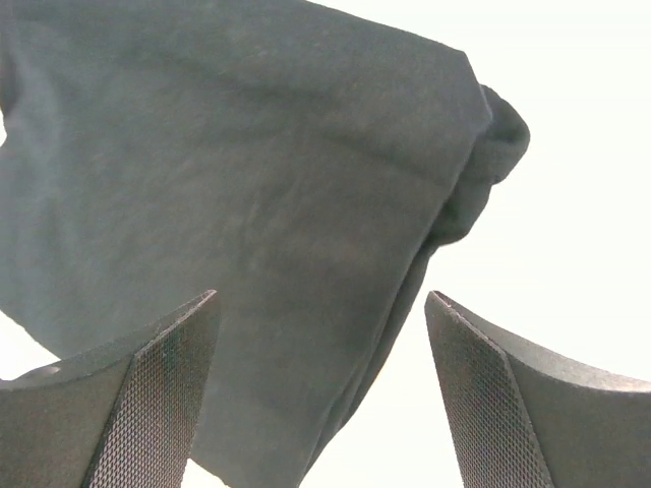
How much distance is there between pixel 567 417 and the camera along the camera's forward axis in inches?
2.42

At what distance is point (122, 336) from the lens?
0.816 ft

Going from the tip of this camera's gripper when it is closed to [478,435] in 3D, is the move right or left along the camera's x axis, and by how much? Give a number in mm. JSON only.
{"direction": "right", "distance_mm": 39}

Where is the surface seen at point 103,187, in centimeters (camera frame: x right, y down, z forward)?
(-13.3, -3.6, 23.7)

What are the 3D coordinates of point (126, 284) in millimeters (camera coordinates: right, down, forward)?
(-122, 22, 243)

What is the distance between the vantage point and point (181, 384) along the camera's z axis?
11.0 centimetres

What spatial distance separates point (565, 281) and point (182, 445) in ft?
0.548

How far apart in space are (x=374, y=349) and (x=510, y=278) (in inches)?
2.93

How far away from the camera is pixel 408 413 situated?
8.28 inches

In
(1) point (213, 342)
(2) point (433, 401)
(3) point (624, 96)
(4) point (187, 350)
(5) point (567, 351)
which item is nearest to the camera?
(4) point (187, 350)

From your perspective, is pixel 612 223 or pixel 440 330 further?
pixel 612 223

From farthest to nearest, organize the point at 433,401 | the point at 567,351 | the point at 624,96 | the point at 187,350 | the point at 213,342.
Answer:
the point at 433,401
the point at 567,351
the point at 624,96
the point at 213,342
the point at 187,350

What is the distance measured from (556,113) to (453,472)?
0.182 meters

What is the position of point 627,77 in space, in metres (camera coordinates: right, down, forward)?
(0.122, -0.069, 0.160)

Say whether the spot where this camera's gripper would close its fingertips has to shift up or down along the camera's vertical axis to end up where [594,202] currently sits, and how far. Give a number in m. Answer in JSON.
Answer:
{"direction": "up", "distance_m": 0.039}

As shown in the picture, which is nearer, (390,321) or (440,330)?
(440,330)

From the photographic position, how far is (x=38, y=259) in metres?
0.262

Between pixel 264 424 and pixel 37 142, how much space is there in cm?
22.5

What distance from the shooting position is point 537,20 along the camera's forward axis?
0.548 feet

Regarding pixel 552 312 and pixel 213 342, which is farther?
pixel 552 312

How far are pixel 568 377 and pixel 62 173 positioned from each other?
0.279m

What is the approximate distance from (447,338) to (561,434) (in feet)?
0.198

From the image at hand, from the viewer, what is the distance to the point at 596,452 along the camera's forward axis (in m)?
0.058

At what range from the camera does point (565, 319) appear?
0.180m

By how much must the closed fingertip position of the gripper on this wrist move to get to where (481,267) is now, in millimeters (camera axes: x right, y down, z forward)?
(75, -10, 39)

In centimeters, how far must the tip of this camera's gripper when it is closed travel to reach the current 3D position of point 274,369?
8.9

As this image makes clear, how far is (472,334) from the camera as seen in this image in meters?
0.101
